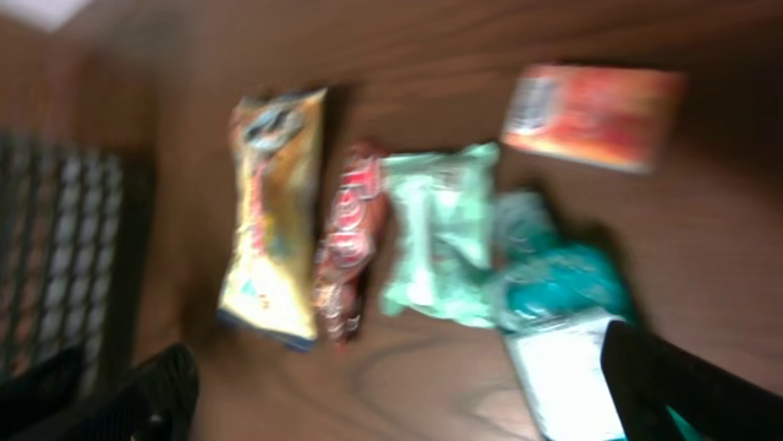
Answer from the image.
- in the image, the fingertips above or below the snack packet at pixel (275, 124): below
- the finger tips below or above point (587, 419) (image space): above
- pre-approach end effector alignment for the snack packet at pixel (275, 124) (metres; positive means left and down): [0.088, -0.010]
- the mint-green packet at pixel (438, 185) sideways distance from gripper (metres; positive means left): -0.033
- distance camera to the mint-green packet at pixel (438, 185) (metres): 0.268
